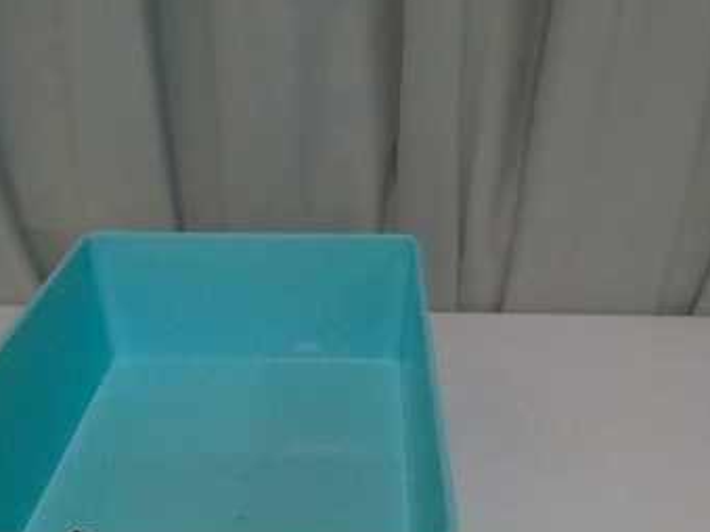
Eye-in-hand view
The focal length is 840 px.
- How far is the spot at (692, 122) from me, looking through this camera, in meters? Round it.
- ~0.61 meters.
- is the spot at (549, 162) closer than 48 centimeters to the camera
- No.
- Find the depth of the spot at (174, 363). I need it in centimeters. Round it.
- ~62 centimeters.
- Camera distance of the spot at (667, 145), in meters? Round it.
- ~0.62 meters.
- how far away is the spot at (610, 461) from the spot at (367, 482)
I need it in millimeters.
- ~160 millimeters.
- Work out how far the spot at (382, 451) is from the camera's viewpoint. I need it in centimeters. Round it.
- ~52 centimeters.
